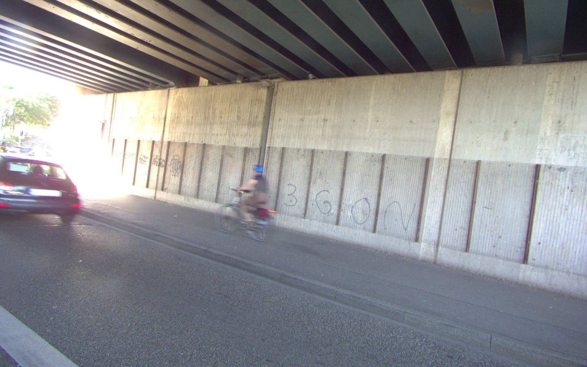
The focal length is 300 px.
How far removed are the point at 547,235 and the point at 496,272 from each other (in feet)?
3.89

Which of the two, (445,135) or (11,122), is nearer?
(445,135)

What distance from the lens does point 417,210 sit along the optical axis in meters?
7.39

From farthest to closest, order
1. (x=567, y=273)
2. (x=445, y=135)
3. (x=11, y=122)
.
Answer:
(x=11, y=122)
(x=445, y=135)
(x=567, y=273)

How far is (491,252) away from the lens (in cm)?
657

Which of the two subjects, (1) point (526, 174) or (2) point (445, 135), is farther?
(2) point (445, 135)

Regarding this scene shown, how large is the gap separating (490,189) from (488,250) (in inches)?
50.6

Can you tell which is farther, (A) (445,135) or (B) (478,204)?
(A) (445,135)

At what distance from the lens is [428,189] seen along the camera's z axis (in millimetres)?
7282

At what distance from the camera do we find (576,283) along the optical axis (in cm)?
584

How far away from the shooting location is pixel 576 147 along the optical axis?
19.5 feet

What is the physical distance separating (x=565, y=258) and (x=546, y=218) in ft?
2.61

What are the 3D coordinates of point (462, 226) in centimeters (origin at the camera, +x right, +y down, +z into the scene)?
(382, 76, 688)

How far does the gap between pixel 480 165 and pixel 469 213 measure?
1.06 m

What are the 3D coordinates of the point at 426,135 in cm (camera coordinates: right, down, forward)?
(323, -133, 738)

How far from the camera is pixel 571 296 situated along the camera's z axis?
5833mm

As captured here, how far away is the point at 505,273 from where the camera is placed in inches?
253

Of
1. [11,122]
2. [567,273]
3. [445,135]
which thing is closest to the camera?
[567,273]

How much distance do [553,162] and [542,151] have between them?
0.28 metres

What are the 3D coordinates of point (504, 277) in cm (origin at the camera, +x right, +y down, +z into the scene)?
(449, 176, 644)

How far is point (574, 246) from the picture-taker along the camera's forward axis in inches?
232

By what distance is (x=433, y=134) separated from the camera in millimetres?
7301

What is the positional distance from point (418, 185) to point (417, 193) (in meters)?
0.20
